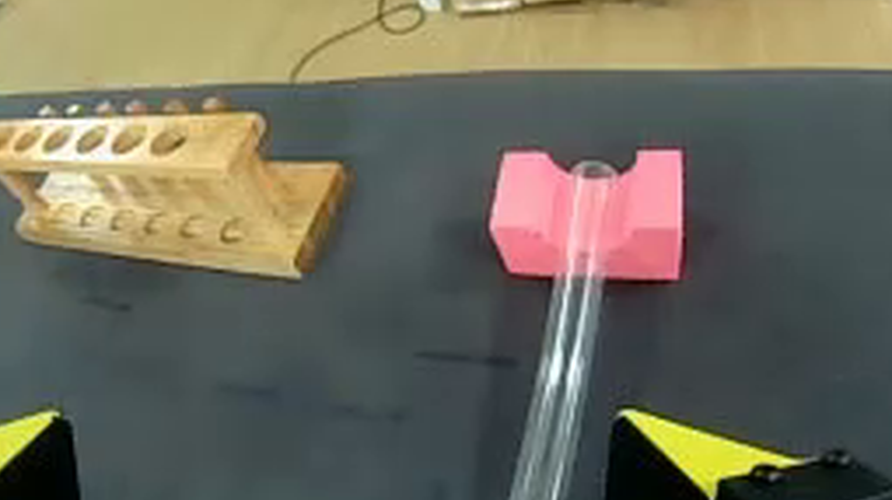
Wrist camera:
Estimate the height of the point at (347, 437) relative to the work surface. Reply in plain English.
It's 0.0 cm up.
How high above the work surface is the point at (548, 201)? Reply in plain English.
It's 3.5 cm up.
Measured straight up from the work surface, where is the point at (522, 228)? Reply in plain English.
It's 3.6 cm up.
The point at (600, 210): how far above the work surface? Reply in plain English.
Its height is 3.2 cm.
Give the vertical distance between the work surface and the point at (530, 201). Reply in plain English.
It's 3.8 cm up.
